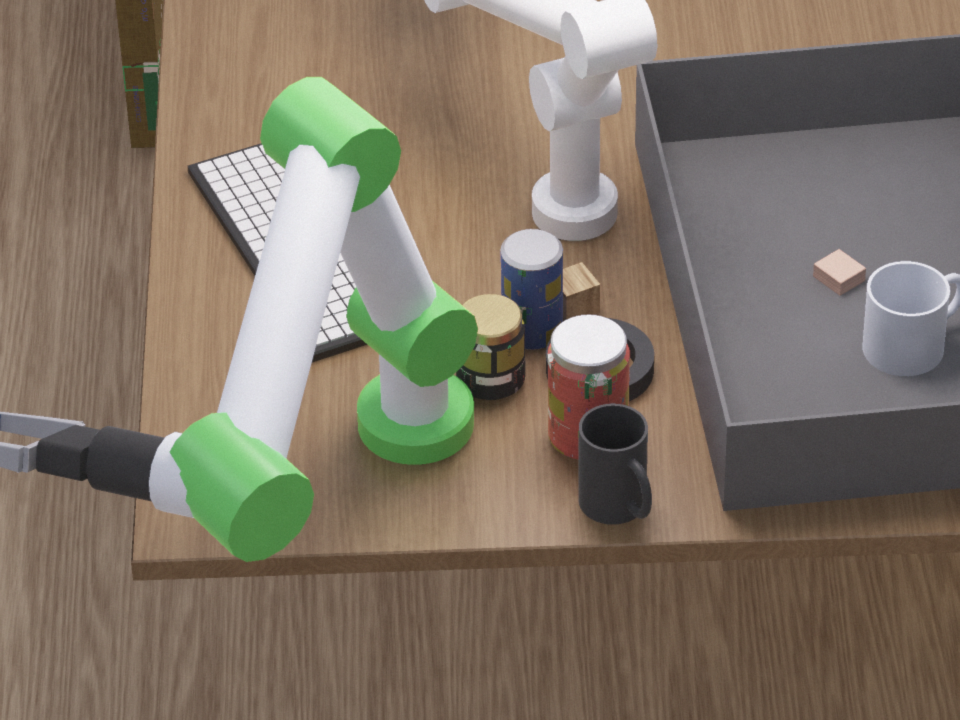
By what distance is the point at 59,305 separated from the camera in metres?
4.772

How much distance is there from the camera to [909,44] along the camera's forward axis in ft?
12.951

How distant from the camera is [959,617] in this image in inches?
169.94

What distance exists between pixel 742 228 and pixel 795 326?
0.562 ft

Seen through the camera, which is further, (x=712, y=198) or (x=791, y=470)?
(x=712, y=198)

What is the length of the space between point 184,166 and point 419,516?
633 mm

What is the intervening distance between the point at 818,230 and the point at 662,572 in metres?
0.663

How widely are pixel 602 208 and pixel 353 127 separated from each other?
0.642 metres

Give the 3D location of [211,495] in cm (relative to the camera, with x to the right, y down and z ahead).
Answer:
(-23.5, 11.8, 304.1)

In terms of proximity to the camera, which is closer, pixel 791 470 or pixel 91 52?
pixel 791 470

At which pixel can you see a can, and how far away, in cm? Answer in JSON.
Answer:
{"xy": [534, 282], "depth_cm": 367.9}

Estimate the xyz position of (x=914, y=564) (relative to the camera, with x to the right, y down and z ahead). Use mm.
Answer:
(548, 258, 4385)

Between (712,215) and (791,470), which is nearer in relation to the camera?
(791,470)

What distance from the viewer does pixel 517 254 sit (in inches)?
144.89

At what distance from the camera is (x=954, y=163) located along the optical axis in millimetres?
3966

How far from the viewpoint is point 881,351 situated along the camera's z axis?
145.49 inches

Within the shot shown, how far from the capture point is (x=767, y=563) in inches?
172.83

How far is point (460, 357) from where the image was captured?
3564 millimetres
